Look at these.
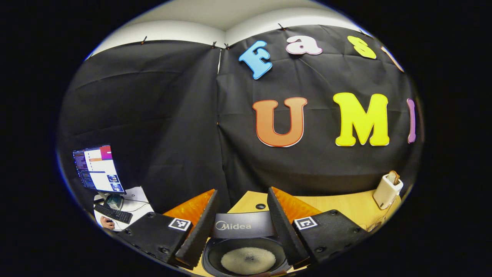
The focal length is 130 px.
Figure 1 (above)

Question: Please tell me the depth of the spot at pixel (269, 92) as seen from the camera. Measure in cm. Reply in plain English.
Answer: That's 65.5 centimetres.

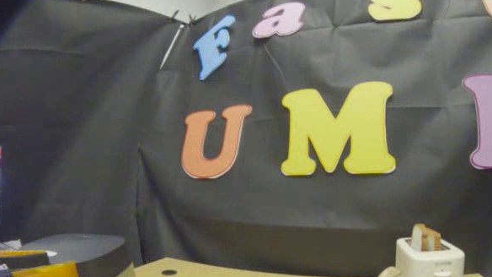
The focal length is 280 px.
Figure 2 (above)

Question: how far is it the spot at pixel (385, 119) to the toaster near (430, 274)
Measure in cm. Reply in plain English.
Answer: About 49.3 centimetres apart.

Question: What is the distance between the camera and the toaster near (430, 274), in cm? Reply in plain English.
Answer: 36.1 centimetres from the camera.

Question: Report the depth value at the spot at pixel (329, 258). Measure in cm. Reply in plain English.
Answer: Somewhere near 69.4 centimetres.

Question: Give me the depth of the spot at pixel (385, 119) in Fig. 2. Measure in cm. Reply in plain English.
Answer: Around 70.5 centimetres.

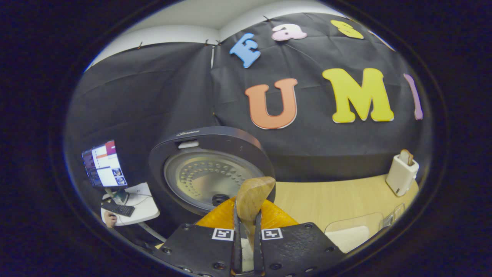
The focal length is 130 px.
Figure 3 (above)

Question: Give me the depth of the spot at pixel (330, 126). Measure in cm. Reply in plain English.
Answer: Looks like 49.3 centimetres.

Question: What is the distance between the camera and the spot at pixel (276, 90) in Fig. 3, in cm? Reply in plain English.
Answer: Depth: 60.3 centimetres.

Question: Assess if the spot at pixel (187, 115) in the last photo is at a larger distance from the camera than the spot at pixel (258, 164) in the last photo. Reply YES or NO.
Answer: YES

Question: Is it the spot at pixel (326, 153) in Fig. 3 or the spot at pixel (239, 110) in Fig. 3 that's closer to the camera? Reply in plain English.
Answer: I'd say the spot at pixel (326, 153) in Fig. 3.

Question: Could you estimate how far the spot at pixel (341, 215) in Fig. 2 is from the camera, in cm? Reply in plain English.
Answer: Roughly 70.5 centimetres.

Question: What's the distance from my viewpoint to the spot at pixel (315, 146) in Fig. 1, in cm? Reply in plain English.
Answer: Around 53.4 centimetres.

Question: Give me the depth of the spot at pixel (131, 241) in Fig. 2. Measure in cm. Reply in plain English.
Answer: About 114.2 centimetres from the camera.

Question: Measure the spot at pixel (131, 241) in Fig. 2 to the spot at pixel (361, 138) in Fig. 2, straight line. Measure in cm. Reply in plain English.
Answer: It comes to 108.6 centimetres.

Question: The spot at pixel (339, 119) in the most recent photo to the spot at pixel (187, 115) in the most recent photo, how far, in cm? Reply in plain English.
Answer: The distance is about 81.9 centimetres.

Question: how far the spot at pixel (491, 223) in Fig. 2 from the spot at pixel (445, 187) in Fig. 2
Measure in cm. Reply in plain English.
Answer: Looks like 17.6 centimetres.

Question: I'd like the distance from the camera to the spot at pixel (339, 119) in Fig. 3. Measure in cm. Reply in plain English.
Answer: That's 45.4 centimetres.

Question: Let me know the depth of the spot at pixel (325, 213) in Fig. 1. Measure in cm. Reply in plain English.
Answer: I'd say 6.2 centimetres.

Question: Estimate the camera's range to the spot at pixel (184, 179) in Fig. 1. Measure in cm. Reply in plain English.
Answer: Depth: 70.9 centimetres.

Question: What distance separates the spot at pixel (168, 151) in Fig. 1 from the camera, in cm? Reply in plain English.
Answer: Its depth is about 65.1 centimetres.

